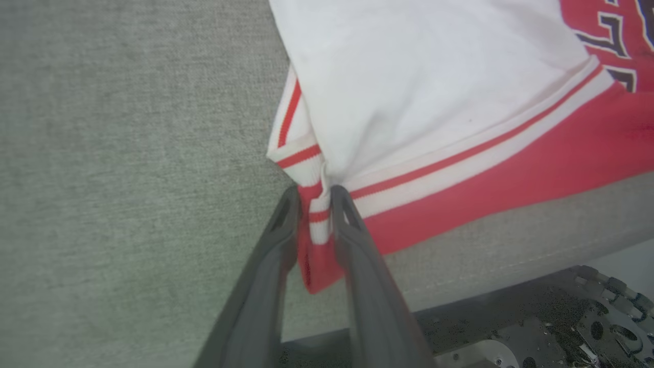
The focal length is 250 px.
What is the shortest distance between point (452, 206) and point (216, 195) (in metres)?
0.10

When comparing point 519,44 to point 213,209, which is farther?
point 519,44

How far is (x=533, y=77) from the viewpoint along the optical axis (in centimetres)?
11.8

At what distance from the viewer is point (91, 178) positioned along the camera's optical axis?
0.09m

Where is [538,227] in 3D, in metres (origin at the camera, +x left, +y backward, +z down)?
(-0.109, -0.125, 0.027)

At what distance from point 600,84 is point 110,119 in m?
0.23

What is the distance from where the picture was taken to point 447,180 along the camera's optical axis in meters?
0.11

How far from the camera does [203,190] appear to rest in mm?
97

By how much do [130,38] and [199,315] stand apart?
0.372 ft

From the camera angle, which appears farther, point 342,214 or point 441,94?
point 441,94

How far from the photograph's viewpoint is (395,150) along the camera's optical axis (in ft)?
0.35

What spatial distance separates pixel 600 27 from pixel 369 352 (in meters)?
0.20

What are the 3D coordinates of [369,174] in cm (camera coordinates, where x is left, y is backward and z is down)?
(-1.8, -10.8, 0.0)

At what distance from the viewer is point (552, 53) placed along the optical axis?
0.396 ft

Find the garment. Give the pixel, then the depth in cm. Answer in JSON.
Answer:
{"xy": [434, 92], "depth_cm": 10.8}

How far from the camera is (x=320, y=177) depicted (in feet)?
0.33

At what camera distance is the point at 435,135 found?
11.1 cm
